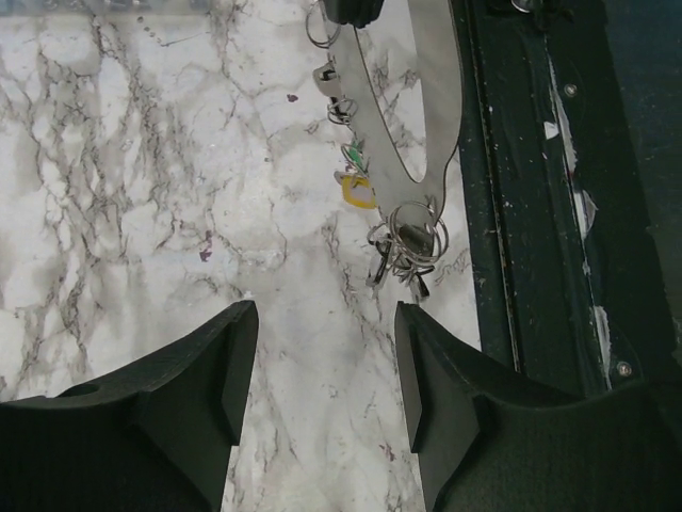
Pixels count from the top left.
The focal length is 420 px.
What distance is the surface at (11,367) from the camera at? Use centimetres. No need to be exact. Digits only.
30
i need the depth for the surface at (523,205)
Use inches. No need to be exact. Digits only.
14
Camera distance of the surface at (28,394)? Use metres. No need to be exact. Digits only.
0.29
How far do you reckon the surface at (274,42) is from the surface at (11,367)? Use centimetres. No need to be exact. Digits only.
33
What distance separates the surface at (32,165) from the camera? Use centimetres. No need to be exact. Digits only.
33
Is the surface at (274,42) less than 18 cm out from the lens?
no
